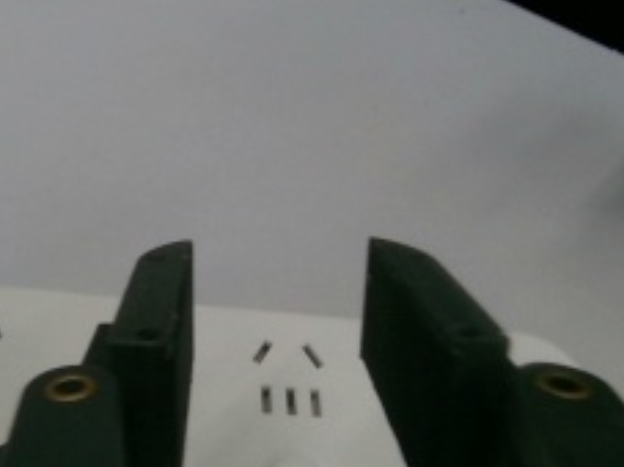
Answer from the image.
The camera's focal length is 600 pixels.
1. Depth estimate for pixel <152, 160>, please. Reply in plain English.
From the viewpoint of this photo, pixel <152, 160> is 24.7 centimeters away.
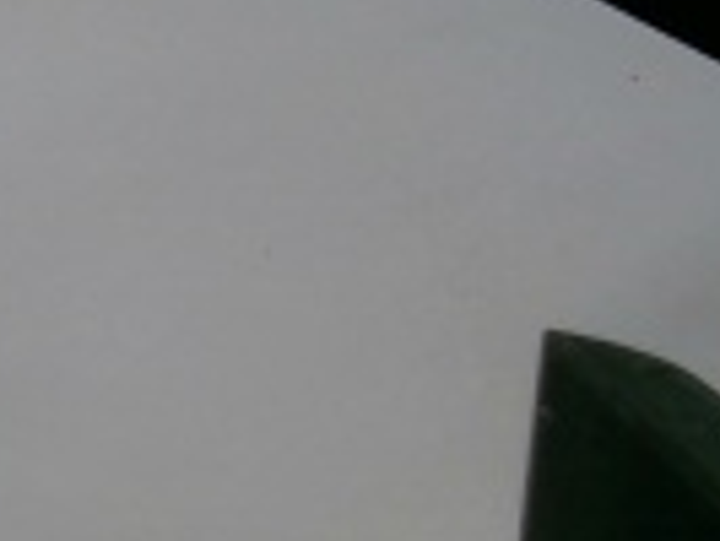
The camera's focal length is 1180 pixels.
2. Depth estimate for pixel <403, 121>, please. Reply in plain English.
From the viewpoint of this photo, pixel <403, 121> is 40.7 centimeters away.
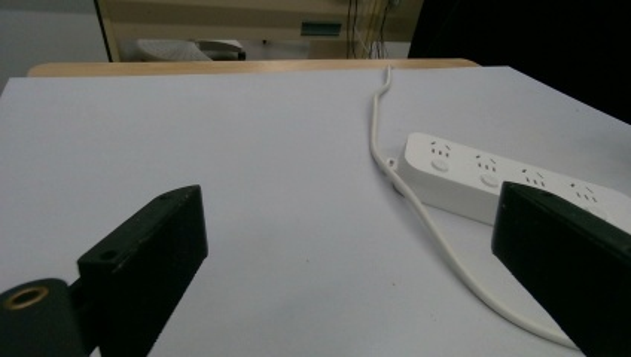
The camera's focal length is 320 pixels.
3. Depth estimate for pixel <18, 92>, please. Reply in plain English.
From the viewpoint of this photo, pixel <18, 92> is 31.9 centimeters away.
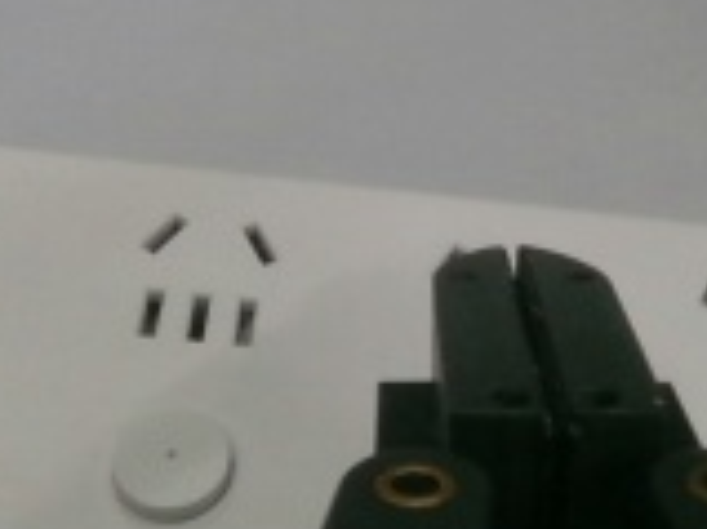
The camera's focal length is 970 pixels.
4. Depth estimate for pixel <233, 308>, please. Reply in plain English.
From the viewpoint of this photo, pixel <233, 308> is 13.4 centimeters away.
